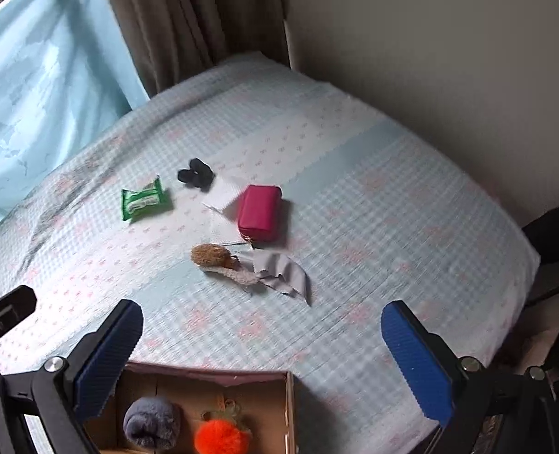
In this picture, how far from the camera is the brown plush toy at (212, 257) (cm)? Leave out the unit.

44.4

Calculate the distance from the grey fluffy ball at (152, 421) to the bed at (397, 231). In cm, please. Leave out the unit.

50.1

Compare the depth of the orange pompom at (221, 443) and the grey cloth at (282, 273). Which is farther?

grey cloth

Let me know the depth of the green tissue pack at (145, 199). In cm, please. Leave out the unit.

52.9

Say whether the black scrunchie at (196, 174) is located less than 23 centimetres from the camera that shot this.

No

